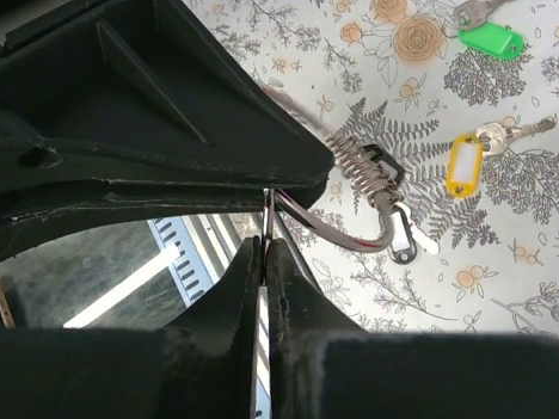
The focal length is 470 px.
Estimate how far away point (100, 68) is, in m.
0.142
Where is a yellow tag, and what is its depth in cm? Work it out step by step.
Location: (464, 168)
Edge pixels: (459, 196), (470, 134)
Apparent size = sqrt((470 - 459)**2 + (196 - 134)**2) = 63 px
Real size ~ 4.7 cm
Distance from the camera = focal length * real size / apparent size = 470 * 4.7 / 63 = 35.1 cm
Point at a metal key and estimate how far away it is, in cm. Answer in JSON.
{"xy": [472, 13], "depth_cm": 35.7}
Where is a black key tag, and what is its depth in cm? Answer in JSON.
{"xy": [403, 246], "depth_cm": 37.2}
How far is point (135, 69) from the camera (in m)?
0.135
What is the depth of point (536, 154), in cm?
33.6
